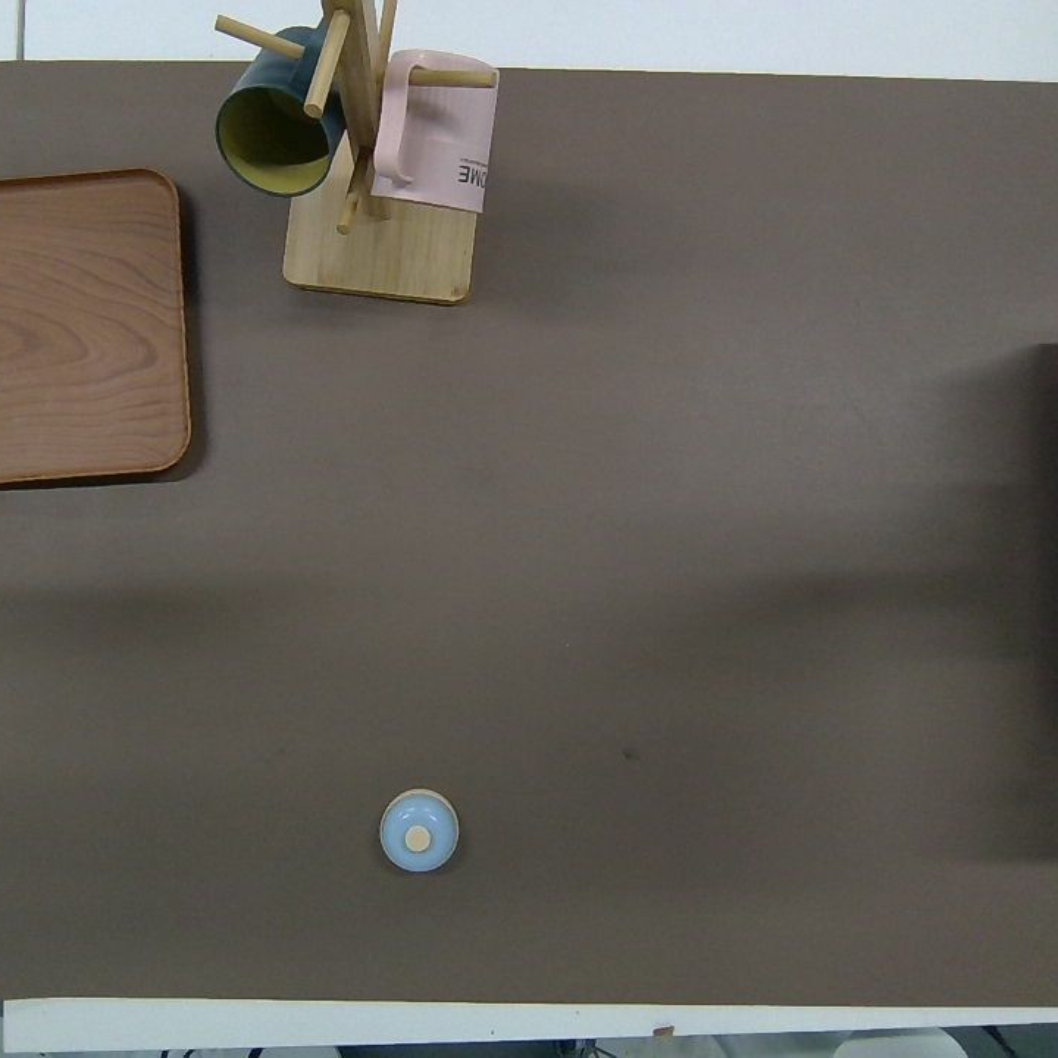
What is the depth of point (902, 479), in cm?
85.5
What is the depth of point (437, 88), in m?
0.670
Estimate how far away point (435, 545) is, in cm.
85.1
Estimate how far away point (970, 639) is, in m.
0.845
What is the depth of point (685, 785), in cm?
83.8
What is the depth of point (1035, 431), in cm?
86.4
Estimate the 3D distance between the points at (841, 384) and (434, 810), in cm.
49.9
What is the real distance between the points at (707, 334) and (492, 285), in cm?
19.1
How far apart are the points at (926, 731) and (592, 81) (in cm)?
62.6
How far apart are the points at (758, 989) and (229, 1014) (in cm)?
43.0
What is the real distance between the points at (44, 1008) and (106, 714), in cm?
23.9
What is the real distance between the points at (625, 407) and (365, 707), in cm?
33.7
